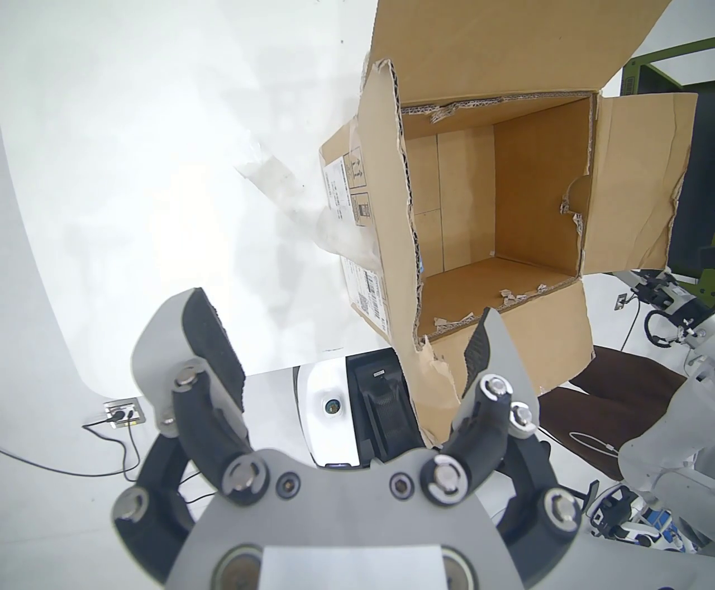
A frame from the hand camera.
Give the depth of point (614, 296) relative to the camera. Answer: 176.6 cm, roughly.
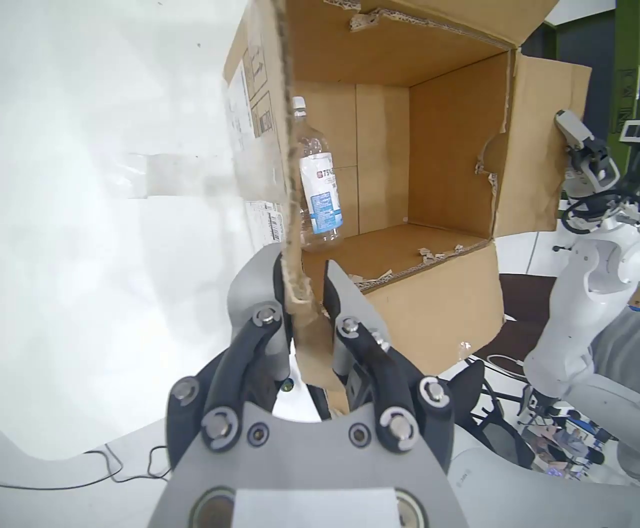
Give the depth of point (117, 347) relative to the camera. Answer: 29.8 cm, roughly.
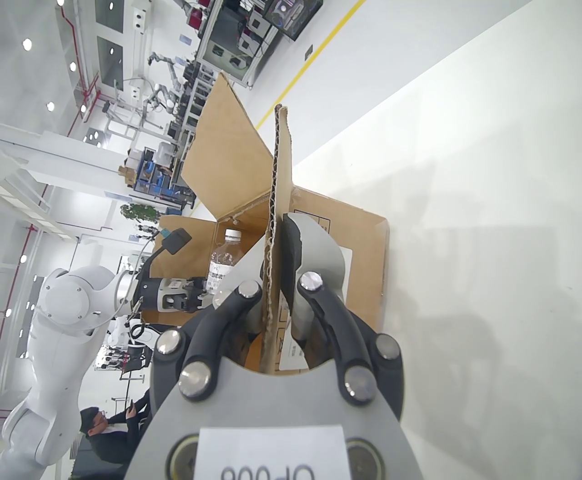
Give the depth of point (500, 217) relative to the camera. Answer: 19.3 cm, roughly.
